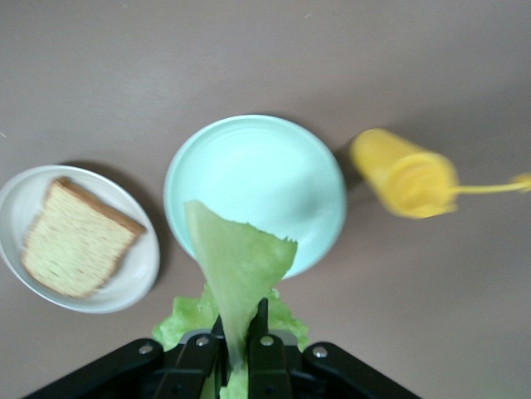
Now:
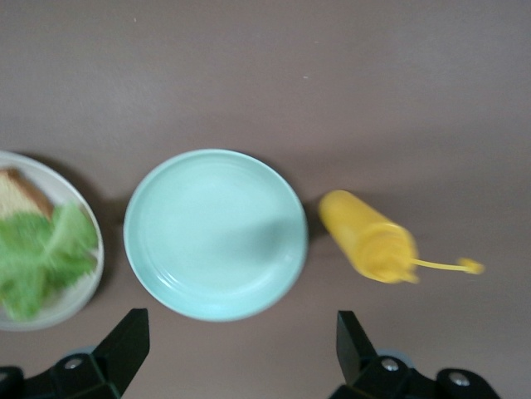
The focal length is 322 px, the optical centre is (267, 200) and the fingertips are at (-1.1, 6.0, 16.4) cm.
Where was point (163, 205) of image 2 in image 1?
[197, 183]
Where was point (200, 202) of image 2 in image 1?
[231, 172]
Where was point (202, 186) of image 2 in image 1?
[229, 157]
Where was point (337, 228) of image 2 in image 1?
[368, 170]
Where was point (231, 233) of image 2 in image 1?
[268, 196]
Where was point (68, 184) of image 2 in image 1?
[110, 181]
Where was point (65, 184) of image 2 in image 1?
[107, 182]
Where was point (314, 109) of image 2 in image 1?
[324, 48]
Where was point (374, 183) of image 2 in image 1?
[406, 113]
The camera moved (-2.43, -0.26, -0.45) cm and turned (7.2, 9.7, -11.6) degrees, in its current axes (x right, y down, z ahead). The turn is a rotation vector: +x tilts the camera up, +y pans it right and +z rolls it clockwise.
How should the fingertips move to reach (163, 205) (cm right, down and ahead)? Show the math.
Same point in image 1: (197, 183)
Lens distortion: small
With the camera's turn undone = (197, 183) rotated by (-7.2, -9.7, 11.6) degrees = (139, 203)
Disparity in x = 139 - 163 = -24 px
Pixels from centre = 139 - 267 = -128 px
Depth = (focal length * move right - pixels from centre * move ahead) / disparity = (322 * (-2.43) - (-128) * (-0.45)) / (-24) = (-782.46 - 57.6) / (-24) = -840.06 / (-24) = 35.0 cm
Right of the camera = (x - centre x) * depth / focal length = (163 - 267) * 35.0 / 322 = -11.3 cm
Down from the camera = (y - centre y) * depth / focal length = (205 - 200) * 35.0 / 322 = 0.5 cm
Offset = (right, down, depth) - fingertips = (-11.3, 0.5, 35.0) - (-1.1, 6.0, 16.4) = (-10.2, -5.5, 18.6) cm
Between the fingers? no
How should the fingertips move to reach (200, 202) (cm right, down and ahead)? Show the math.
Same point in image 1: (231, 172)
Lens distortion: small
With the camera's turn undone = (231, 172) rotated by (-7.2, -9.7, 11.6) degrees = (177, 200)
Disparity in x = 177 - 200 = -23 px
Pixels from centre = 177 - 267 = -90 px
Depth = (focal length * move right - pixels from centre * move ahead) / disparity = (322 * (-2.43) - (-90) * (-0.45)) / (-23) = (-782.46 - 40.5) / (-23) = -822.96 / (-23) = 35.8 cm
Right of the camera = (x - centre x) * depth / focal length = (200 - 267) * 35.8 / 322 = -7.4 cm
Down from the camera = (y - centre y) * depth / focal length = (202 - 200) * 35.8 / 322 = 0.2 cm
Offset = (right, down, depth) - fingertips = (-7.4, 0.2, 35.8) - (-1.1, 6.0, 16.4) = (-6.3, -5.8, 19.4) cm
Between the fingers? no
